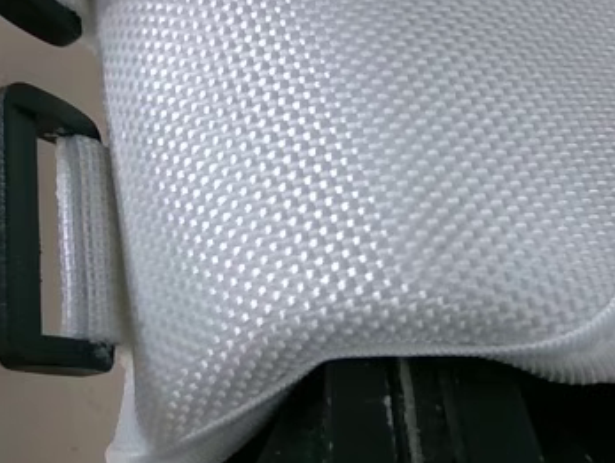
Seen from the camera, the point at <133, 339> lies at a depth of 8.1 cm.
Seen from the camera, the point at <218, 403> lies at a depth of 6.9 cm.
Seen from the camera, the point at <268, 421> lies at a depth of 6.9 cm.
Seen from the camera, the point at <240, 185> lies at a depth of 7.4 cm.
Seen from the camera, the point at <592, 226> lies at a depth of 6.9 cm.
